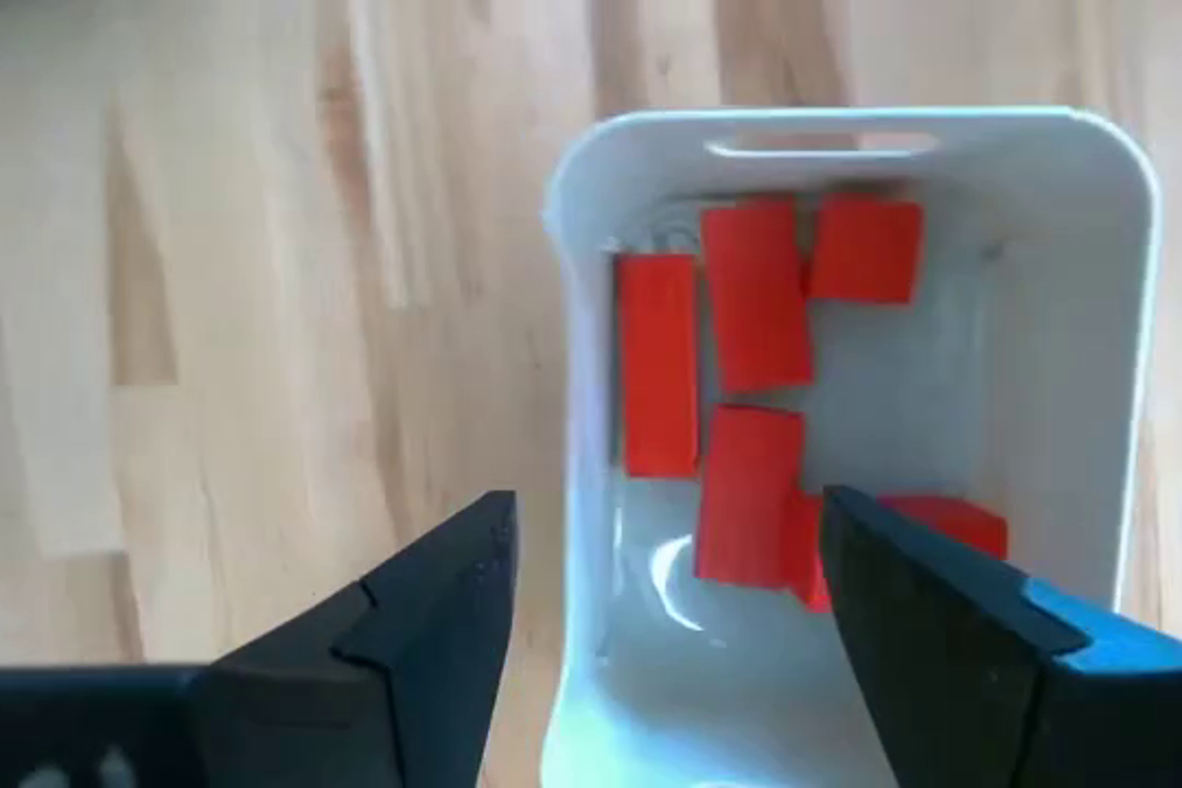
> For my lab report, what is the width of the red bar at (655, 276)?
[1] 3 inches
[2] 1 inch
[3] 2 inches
[2] 1 inch
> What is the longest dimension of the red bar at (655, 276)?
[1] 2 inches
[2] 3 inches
[2] 3 inches
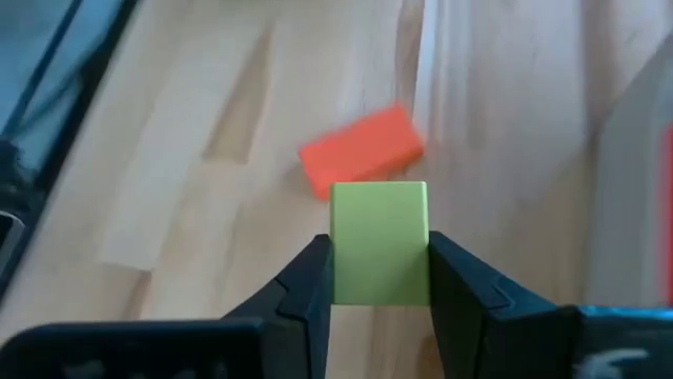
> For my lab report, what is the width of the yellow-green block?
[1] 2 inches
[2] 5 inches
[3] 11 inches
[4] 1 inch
[4] 1 inch
